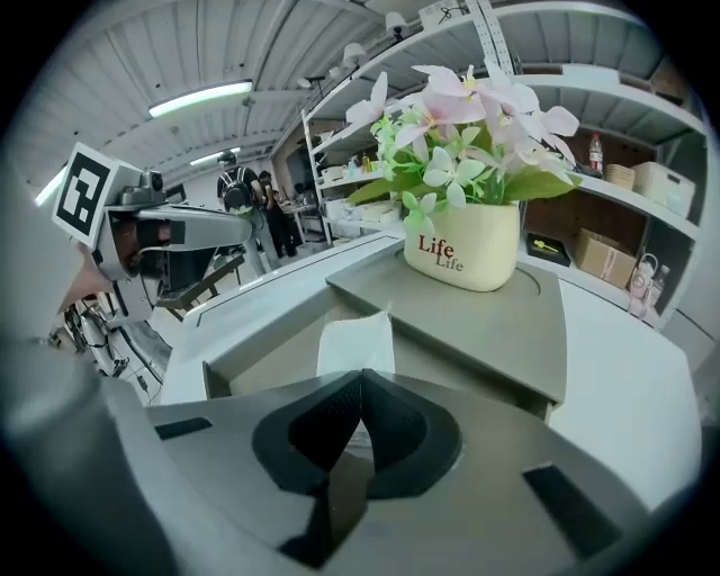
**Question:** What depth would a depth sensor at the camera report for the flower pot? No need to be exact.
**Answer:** Depth: 13 cm.

